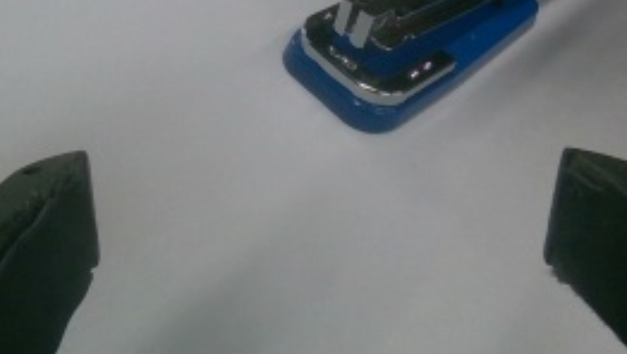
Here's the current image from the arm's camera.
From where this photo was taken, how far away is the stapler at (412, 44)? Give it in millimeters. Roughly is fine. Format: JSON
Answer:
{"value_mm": 212}
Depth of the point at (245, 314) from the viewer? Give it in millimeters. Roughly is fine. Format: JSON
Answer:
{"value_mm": 151}
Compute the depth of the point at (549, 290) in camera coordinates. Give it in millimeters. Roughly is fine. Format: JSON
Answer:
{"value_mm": 177}
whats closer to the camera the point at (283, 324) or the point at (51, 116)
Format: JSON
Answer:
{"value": "point at (283, 324)"}
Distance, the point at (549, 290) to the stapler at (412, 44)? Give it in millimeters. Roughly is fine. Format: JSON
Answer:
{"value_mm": 103}
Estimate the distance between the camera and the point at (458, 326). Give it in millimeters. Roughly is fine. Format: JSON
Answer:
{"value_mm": 163}
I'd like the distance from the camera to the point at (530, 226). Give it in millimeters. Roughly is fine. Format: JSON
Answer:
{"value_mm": 192}
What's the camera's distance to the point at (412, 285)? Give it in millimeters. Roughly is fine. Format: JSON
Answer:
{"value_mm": 168}
